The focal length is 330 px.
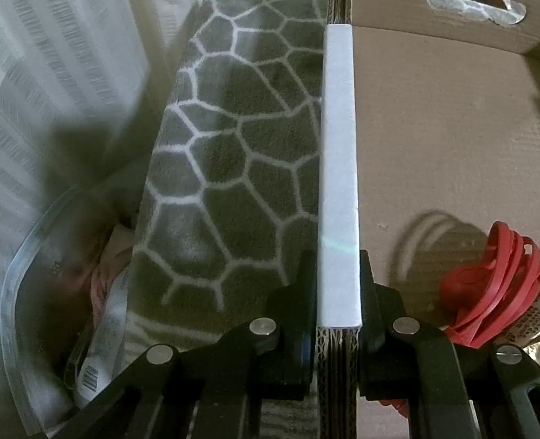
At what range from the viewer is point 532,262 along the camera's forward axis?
0.104 metres

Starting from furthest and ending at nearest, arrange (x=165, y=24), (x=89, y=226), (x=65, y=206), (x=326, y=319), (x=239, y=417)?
(x=89, y=226)
(x=65, y=206)
(x=165, y=24)
(x=326, y=319)
(x=239, y=417)

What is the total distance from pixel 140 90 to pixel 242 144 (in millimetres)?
242

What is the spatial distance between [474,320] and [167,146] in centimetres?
15.4

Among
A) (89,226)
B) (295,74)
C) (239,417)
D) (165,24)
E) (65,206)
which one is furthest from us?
(89,226)

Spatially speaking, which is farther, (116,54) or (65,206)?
(65,206)

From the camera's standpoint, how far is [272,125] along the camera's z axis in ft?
0.524

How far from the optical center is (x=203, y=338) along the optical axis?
132mm

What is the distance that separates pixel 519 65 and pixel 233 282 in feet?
0.716

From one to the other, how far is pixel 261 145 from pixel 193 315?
82 millimetres

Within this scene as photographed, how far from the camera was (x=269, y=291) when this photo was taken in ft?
0.447

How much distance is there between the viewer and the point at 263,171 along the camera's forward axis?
0.152 m

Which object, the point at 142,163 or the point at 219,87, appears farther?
the point at 142,163

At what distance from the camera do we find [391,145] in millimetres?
150

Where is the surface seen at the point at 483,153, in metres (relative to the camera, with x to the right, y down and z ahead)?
(0.107, -0.032, 0.144)

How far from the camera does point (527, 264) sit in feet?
0.347

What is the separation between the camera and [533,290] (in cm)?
10.6

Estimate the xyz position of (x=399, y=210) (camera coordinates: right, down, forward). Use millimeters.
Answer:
(56, -3, 140)

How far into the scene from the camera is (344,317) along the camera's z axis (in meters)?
0.078

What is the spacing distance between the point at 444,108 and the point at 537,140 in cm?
6.2

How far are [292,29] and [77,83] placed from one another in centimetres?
22.0

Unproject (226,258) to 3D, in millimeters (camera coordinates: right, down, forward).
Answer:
(-18, 16, 142)

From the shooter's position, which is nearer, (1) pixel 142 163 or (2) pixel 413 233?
(2) pixel 413 233
